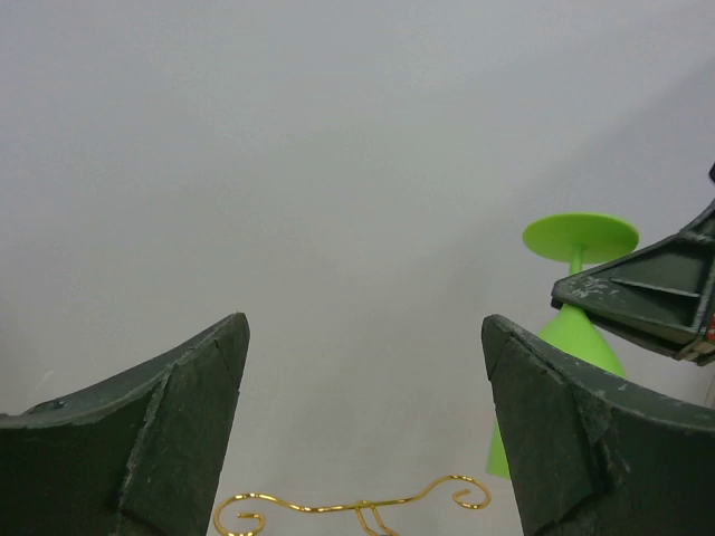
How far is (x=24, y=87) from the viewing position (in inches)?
16.68

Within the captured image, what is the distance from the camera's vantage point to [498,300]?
0.585 metres

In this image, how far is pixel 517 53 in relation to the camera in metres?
0.506

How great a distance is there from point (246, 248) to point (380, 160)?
0.188 meters

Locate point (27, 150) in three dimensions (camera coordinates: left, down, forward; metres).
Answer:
(0.342, -0.121, 0.439)

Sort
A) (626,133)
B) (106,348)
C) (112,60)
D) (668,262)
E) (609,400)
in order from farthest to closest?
1. (626,133)
2. (106,348)
3. (112,60)
4. (668,262)
5. (609,400)

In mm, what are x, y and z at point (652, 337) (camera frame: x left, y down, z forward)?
(-181, 43, 270)

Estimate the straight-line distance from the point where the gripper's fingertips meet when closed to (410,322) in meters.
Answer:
0.429

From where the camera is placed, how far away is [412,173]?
20.61 inches

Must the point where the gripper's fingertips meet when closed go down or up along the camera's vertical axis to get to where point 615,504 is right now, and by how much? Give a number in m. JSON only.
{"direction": "down", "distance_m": 0.020}

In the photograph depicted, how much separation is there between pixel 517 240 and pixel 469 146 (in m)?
0.139

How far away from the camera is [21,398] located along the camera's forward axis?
0.499 meters

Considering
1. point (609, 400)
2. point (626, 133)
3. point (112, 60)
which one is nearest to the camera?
point (609, 400)

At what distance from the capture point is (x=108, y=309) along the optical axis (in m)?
0.496

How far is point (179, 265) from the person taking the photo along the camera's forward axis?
1.639 ft

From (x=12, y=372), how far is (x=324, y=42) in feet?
1.667

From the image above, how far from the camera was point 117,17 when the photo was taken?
1.389ft

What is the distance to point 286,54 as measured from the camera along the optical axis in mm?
462

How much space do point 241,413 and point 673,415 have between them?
0.559m

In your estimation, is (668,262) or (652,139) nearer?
(668,262)

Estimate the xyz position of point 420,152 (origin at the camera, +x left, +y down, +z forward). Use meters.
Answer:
(-0.068, -0.138, 0.518)

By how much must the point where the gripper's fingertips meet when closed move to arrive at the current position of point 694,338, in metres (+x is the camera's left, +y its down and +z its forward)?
(-0.191, 0.022, 0.101)

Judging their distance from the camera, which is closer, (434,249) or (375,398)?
(434,249)

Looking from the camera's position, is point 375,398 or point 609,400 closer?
point 609,400

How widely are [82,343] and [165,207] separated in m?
0.188

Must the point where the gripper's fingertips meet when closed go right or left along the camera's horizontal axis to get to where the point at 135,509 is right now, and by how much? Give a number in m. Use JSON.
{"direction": "left", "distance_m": 0.042}

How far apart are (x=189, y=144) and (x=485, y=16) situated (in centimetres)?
36.0
